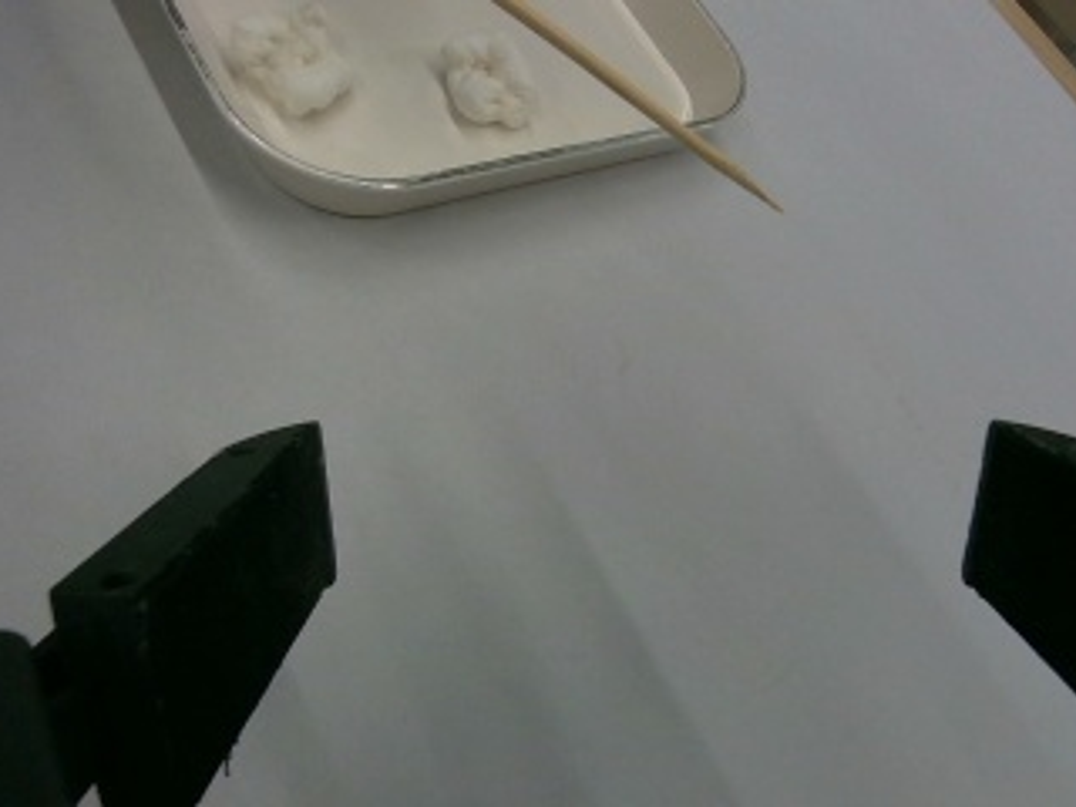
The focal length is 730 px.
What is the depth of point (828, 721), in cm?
15.3
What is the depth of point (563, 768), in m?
0.129
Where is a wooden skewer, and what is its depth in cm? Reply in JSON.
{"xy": [684, 136], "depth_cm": 19.3}
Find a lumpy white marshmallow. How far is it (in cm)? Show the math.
Pixel: (485, 68)
Opposite edges: (453, 94), (526, 69)
Apparent span = √((526 - 453)² + (94 - 69)²) = 77 px
Actual span ≈ 2.0 cm
Distance = focal length × actual span / apparent span = 730 × 2.0 / 77 = 19.0 cm
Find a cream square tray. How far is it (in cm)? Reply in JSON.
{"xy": [385, 156], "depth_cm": 17.3}
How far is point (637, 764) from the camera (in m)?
0.134
